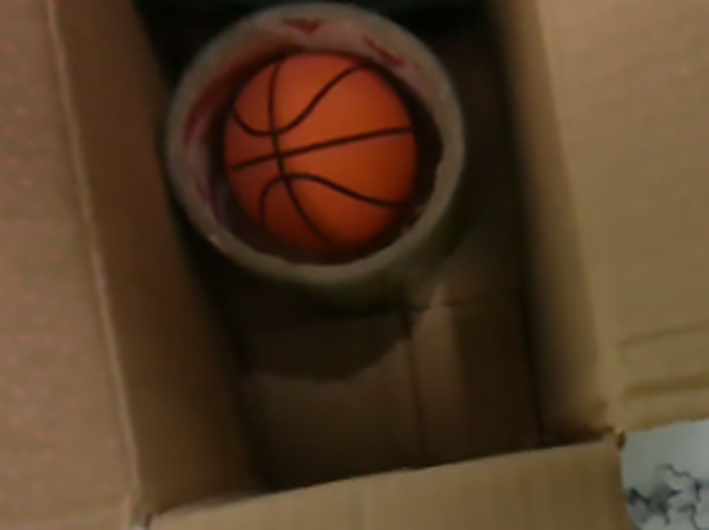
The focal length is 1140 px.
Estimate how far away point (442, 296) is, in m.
0.39
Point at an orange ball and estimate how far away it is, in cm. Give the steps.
Pixel: (316, 129)
Edges: (223, 153), (417, 153)
Size in pixels = 417 - 223 = 194 px
Real size: about 5.9 cm
Depth = focal length * real size / size in pixels = 1140 * 5.9 / 194 = 34.7 cm
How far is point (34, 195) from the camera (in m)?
0.25
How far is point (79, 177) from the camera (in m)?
0.25
